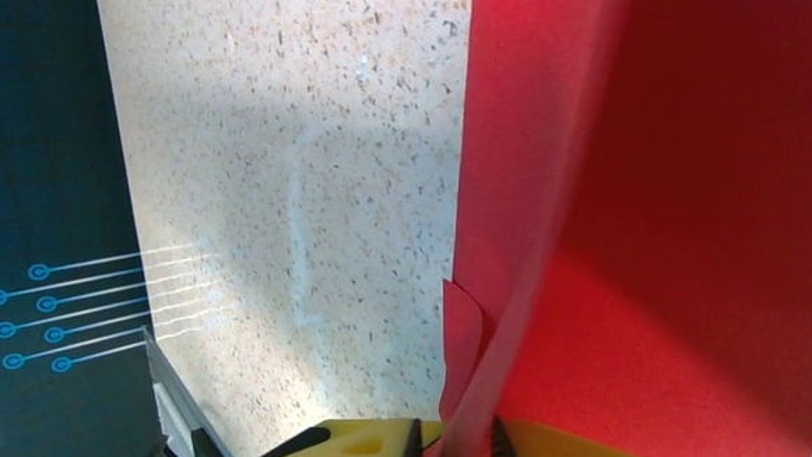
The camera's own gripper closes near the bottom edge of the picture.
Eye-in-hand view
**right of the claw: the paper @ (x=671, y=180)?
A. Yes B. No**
A

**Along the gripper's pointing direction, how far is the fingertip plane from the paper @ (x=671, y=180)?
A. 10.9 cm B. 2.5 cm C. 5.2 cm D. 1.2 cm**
B

